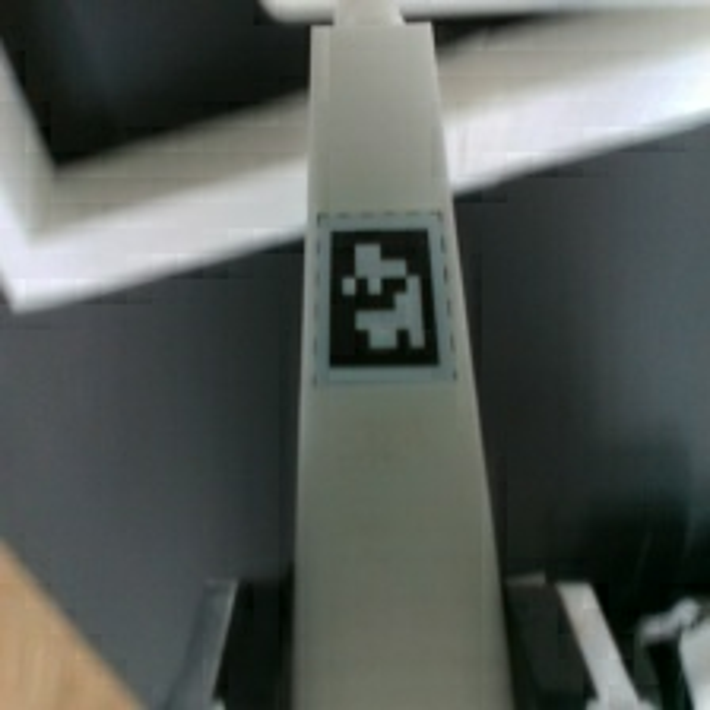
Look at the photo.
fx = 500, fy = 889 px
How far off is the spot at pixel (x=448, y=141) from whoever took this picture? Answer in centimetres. about 20.5 cm
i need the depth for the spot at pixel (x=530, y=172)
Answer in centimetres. about 25.0 cm
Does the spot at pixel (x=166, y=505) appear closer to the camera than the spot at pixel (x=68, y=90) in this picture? no
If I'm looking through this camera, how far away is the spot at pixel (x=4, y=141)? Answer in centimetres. about 20.5 cm
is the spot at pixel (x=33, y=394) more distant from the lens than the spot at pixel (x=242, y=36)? yes
